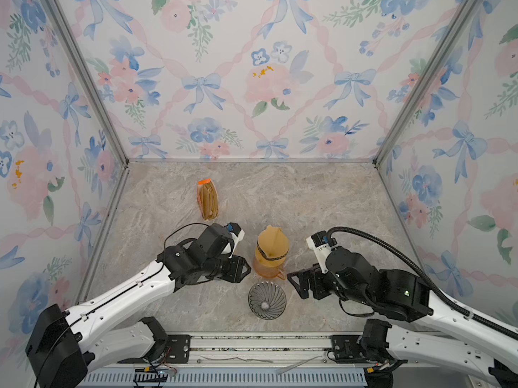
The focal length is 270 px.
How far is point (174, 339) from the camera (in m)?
0.77
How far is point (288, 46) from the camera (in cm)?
90.1
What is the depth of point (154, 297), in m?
0.51
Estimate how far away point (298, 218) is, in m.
1.05
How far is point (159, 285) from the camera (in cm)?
50.1
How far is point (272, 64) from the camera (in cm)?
94.8
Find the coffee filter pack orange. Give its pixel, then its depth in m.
(206, 194), 1.016 m
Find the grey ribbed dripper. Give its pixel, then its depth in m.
(267, 300), 0.825 m
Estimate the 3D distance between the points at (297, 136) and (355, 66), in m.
0.34
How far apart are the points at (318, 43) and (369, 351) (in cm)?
92.5
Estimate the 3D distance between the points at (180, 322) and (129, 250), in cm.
32.2
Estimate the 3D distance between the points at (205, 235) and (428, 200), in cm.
85.4
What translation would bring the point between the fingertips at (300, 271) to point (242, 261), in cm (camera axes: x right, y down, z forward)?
-15.6, -3.2, -2.2
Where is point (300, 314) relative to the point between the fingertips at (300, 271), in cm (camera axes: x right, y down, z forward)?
2.4, 16.8, 10.8
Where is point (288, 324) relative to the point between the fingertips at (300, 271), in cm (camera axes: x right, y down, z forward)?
-1.7, 18.8, 9.2
